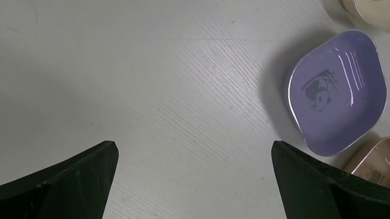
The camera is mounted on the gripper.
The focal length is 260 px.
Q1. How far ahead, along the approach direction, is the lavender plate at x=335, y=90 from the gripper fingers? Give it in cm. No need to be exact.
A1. Estimated 18cm.

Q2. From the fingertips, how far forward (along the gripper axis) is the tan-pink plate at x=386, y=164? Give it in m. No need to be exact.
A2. It's 0.12m.

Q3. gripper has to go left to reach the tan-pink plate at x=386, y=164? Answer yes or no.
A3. no

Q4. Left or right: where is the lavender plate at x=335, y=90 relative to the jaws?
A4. Looks like right.

